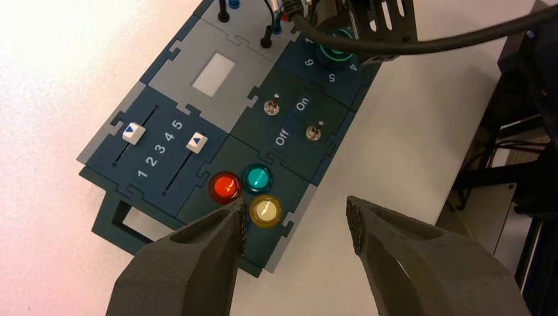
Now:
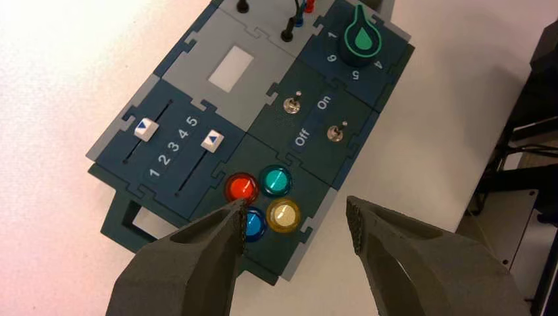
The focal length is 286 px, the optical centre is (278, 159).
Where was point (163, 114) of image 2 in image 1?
[150, 119]
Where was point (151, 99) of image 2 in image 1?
[138, 104]
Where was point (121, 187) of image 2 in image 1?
[111, 188]
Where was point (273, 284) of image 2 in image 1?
[257, 276]
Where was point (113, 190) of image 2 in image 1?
[103, 191]
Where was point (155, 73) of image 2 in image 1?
[142, 80]
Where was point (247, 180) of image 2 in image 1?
[231, 179]
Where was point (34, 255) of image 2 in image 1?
[28, 257]
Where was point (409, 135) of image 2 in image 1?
[388, 133]
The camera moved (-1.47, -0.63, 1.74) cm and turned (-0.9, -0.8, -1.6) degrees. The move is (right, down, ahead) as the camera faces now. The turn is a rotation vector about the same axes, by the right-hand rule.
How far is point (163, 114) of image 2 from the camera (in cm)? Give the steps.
Match in image 1: (150, 119)
Lens distortion: small
With the camera's turn undone = (150, 119) rotated by (0.9, 0.8, 1.6) degrees = (156, 111)
Parallax in x = 156 - 163 = -7 px, too small to triangulate
Depth: about 26.9 cm
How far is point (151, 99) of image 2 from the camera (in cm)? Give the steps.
Match in image 1: (138, 104)
Lens distortion: small
With the camera's turn undone = (138, 104) rotated by (0.9, 0.8, 1.6) degrees = (144, 96)
Parallax in x = 144 - 151 = -7 px, too small to triangulate
Depth: about 26.9 cm
